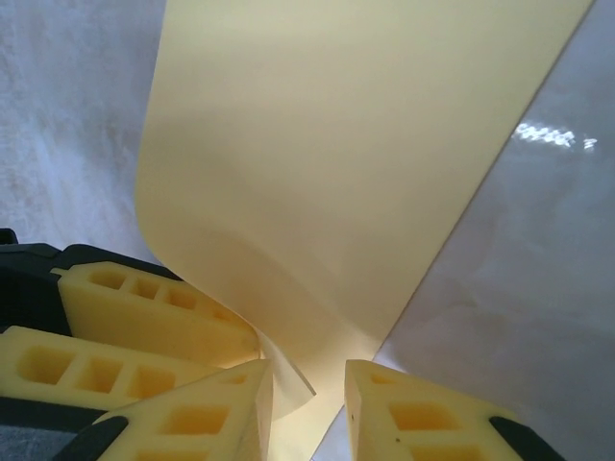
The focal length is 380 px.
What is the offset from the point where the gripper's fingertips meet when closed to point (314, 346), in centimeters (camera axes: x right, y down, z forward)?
(0.1, -0.1, 2.2)

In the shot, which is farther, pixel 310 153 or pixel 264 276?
pixel 264 276

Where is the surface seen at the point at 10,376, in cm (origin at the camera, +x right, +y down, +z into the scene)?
(-6.0, 2.9, 7.6)

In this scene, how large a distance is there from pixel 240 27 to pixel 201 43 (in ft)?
0.061

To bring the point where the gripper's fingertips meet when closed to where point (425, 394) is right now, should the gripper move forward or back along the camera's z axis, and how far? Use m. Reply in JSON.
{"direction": "back", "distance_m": 0.022}

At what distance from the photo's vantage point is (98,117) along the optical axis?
173 millimetres

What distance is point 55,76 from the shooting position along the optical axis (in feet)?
0.638

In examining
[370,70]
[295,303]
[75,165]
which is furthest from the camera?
[75,165]

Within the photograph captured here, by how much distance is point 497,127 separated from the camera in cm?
7.0

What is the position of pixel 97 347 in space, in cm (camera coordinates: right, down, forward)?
(-5.0, 2.7, 8.9)

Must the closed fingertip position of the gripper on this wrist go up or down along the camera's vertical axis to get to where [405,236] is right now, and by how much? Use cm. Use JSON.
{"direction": "up", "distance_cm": 3.5}

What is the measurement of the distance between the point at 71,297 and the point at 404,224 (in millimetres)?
92

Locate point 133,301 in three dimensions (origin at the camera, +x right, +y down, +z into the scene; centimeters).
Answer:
(-5.1, 1.9, 11.0)

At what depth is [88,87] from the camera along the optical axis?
17.3 centimetres

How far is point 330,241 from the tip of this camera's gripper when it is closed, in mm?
35

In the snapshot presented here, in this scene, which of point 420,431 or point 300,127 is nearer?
point 420,431

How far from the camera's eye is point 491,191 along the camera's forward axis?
73 mm

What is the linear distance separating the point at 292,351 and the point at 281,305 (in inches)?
0.62

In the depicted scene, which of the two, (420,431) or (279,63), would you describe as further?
(279,63)

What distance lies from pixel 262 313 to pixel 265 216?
0.111ft

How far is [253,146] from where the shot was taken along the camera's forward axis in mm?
113

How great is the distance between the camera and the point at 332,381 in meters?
0.114

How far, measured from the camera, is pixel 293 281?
11.5 cm

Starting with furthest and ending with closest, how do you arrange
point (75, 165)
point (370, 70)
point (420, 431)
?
point (75, 165), point (370, 70), point (420, 431)

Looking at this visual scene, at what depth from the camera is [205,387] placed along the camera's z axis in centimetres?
7.4

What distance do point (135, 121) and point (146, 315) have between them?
0.085 m

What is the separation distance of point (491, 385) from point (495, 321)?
0.015 metres
